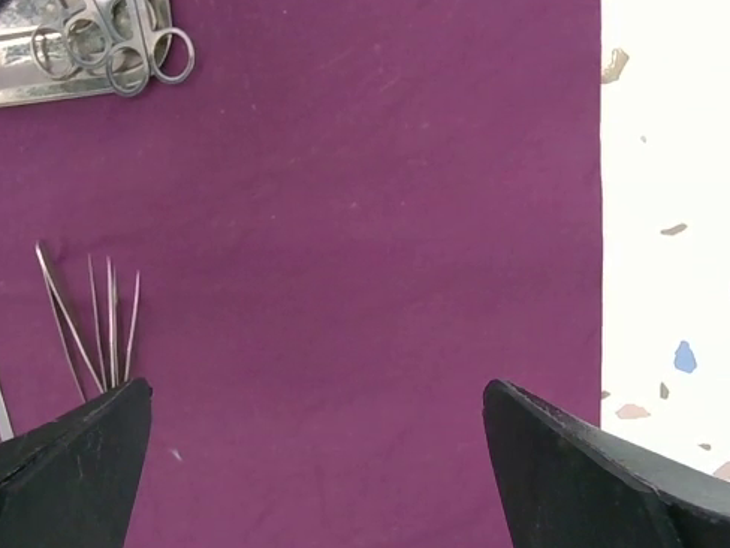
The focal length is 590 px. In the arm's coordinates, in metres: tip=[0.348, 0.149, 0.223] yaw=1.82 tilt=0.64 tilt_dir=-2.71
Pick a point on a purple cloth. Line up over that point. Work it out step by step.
Purple cloth: at (355, 213)
Where the gripper would land: (366, 267)
Gap right in the image: about -0.007 m
Gap up in the image: about 0.032 m
Image right, in the arm's axes = (cos(yaw), sin(yaw)) = (cos(1.82), sin(1.82)) = (-0.247, 0.969)
Image up, in the arm's axes = (-sin(yaw), cos(yaw)) = (-0.969, -0.247)
Move = gap right * image right + gap up * image up = -0.007 * (-0.247, 0.969) + 0.032 * (-0.969, -0.247) = (-0.029, -0.015) m
Target = tip + move = (0.348, 0.149) + (-0.029, -0.015) = (0.319, 0.134) m
Distance to move = sqrt((-0.029)^2 + (-0.015)^2) = 0.033 m
Already lined up (within 0.02 m)? 0.033 >= 0.02, so no
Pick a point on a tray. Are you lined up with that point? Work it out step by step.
Tray: at (2, 75)
Where the gripper would land: (366, 267)
Gap right in the image: about -0.213 m
Gap up in the image: about 0.110 m
Image right, in the arm's axes = (cos(yaw), sin(yaw)) = (cos(1.82), sin(1.82)) = (-0.247, 0.969)
Image up, in the arm's axes = (-sin(yaw), cos(yaw)) = (-0.969, -0.247)
Move = gap right * image right + gap up * image up = -0.213 * (-0.247, 0.969) + 0.110 * (-0.969, -0.247) = (-0.054, -0.234) m
Target = tip + move = (0.348, 0.149) + (-0.054, -0.234) = (0.294, -0.085) m
Distance to move = sqrt((-0.054)^2 + (-0.234)^2) = 0.240 m
Lined up (within 0.02 m)? 0.240 >= 0.02, so no
